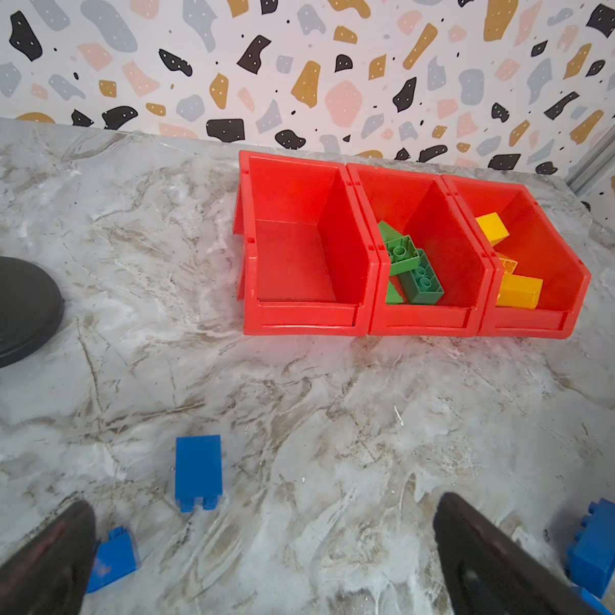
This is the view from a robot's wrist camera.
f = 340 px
(1) If the arm adds an item to the left end of the row formed by the blue square lego near (196, 451) and the blue brick near (599, 541), which one does it go next to, the blue brick near (599, 541) or the blue square lego near (196, 451)?
Solution: The blue square lego
(2) If the gripper closed right now aiming at the blue brick near (599, 541), on which side of the gripper, from the camera's view, would the blue brick near (599, 541) be left behind, right or left?
Solution: Right
